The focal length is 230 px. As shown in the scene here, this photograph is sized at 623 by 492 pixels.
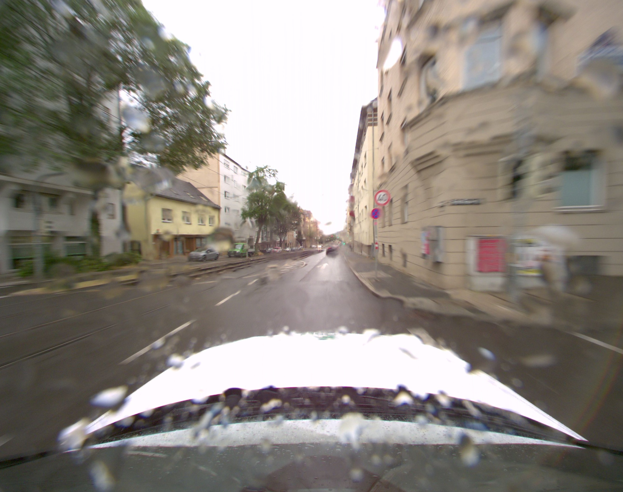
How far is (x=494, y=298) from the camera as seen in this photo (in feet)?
17.9

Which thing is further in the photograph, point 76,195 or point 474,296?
point 76,195

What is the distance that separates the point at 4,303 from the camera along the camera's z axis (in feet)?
21.5

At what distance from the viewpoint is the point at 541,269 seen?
601 centimetres

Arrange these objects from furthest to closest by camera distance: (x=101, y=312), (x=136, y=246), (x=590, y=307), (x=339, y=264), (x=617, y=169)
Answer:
(x=136, y=246)
(x=339, y=264)
(x=617, y=169)
(x=101, y=312)
(x=590, y=307)

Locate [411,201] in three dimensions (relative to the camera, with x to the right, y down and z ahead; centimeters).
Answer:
(454, -199, 1104)

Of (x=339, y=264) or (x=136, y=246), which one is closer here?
(x=339, y=264)

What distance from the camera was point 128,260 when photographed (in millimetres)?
17552

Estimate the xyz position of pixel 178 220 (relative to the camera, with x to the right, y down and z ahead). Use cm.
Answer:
(-1704, -295, 2893)

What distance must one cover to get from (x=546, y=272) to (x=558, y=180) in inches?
105

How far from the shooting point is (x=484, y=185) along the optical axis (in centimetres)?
640

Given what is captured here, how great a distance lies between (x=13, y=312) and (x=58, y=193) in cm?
1595

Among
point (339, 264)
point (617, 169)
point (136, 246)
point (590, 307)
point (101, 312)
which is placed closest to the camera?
point (590, 307)

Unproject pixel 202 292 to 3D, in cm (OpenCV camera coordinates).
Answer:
(-373, 157, 769)

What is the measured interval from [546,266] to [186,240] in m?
33.6

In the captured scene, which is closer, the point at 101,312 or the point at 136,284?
the point at 101,312

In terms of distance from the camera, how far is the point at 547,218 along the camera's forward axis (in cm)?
631

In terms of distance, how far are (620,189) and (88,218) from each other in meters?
28.9

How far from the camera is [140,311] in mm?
5503

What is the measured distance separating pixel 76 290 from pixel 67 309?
3997mm

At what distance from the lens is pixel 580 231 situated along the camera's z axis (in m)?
6.26

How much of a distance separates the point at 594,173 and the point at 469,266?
4.20m

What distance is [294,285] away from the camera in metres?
8.55
